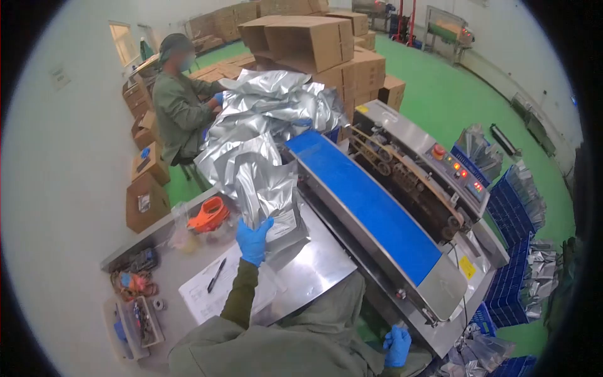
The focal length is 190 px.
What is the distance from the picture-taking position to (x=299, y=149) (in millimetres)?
661

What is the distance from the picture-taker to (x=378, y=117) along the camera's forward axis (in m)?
0.559

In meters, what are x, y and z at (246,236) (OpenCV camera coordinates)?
(-0.120, 0.113, 0.473)

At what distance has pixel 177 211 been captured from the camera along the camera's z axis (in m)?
0.595

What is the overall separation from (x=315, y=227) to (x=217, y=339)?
0.533 meters

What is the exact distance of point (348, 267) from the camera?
1.908ft

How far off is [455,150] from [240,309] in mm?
1699

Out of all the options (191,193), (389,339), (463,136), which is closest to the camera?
(389,339)

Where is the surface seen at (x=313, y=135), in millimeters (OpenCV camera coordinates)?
(74, -217, 709)

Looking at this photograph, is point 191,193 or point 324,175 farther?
point 191,193

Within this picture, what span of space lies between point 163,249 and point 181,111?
692mm

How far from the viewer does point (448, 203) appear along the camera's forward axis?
41.0 centimetres

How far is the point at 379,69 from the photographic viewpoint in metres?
1.067

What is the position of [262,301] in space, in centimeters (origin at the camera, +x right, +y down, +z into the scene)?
(-9.8, 34.1, 53.0)

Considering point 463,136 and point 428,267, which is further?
point 463,136

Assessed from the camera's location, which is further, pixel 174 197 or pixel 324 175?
pixel 174 197

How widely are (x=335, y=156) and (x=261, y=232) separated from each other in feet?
1.148

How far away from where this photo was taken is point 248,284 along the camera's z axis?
0.414 metres

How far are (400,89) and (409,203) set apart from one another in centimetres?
134.3

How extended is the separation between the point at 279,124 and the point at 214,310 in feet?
2.479

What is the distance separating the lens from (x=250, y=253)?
0.453m

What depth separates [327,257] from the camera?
606 mm

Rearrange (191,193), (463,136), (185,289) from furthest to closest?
(191,193) → (463,136) → (185,289)
